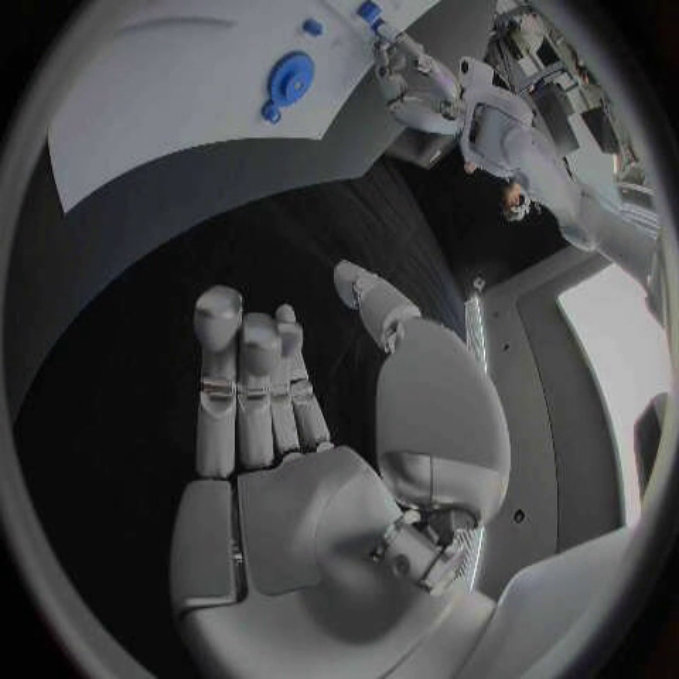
> What's the camera depth reading for the spot at (280, 184)?
It's about 35.9 cm away.
> What depth does the camera see the spot at (427, 140) at?
It's about 101.2 cm away.
> Of the two, the spot at (266, 181) and the spot at (215, 177), which is closest to the camera?
That's the spot at (215, 177).
